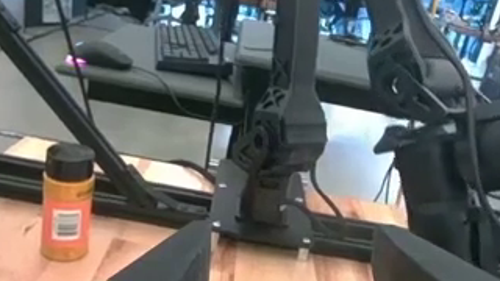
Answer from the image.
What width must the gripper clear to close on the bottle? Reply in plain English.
My estimate is 42mm.
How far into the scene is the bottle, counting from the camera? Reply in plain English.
Somewhere near 476mm.
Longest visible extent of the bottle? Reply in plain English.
About 116mm, I think.
